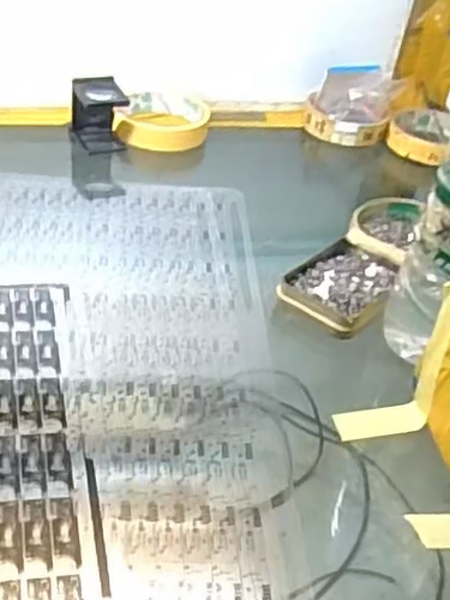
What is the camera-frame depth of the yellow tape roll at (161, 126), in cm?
67.8
